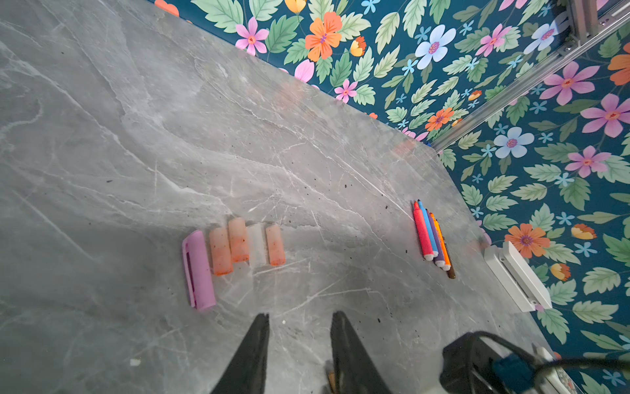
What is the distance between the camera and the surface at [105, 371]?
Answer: Approximately 5.1 in.
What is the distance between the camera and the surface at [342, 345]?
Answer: Approximately 2.9 in.
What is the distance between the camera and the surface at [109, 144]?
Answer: Approximately 7.4 in.
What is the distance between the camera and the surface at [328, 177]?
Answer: Approximately 13.5 in.
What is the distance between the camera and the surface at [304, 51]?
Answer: Approximately 17.4 in.
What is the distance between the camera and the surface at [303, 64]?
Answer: Approximately 18.1 in.
